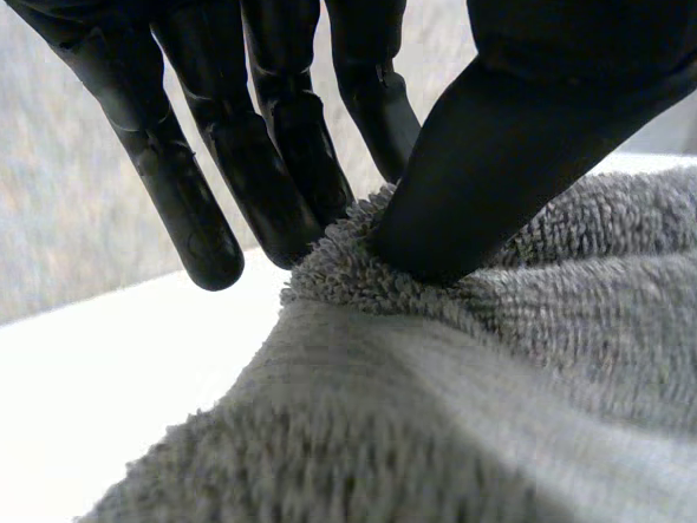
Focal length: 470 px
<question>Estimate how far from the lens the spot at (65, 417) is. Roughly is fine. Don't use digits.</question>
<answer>Thirty-seven centimetres</answer>
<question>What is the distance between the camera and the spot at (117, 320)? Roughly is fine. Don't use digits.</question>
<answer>Fifty-three centimetres</answer>
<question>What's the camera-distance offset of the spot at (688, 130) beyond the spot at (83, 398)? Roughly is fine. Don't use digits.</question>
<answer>Sixty-five centimetres</answer>
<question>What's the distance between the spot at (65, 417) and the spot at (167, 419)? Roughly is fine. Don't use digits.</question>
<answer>Ten centimetres</answer>
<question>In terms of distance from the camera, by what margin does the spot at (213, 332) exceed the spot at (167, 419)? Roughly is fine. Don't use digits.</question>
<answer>Twelve centimetres</answer>
